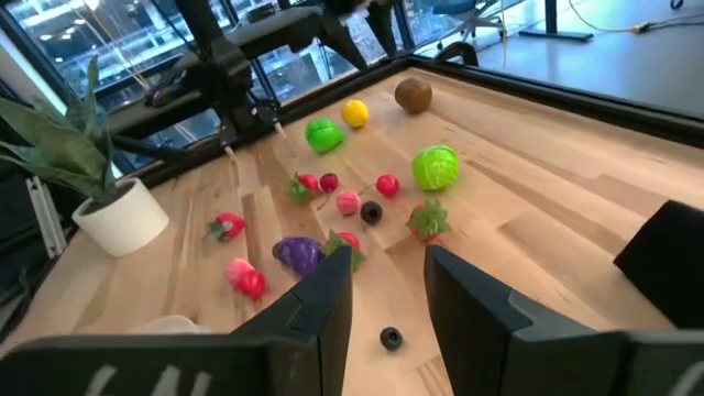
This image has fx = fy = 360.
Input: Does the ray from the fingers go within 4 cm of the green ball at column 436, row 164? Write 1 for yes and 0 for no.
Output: 0
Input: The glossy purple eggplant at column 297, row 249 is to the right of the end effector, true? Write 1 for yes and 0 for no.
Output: 0
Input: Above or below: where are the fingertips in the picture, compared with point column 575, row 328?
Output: above
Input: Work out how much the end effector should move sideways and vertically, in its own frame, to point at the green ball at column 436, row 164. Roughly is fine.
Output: 7 cm right and 4 cm down
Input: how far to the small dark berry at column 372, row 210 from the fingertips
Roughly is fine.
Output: about 26 cm
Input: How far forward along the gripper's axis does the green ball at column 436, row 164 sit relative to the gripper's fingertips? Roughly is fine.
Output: about 26 cm
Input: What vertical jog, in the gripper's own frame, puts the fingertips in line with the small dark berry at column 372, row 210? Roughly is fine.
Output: 8 cm down
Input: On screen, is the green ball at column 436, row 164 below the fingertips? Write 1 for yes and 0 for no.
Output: 0
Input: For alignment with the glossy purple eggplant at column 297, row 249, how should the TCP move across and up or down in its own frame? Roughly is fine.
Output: 7 cm left and 11 cm down
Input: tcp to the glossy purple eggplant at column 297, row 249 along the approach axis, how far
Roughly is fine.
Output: about 20 cm
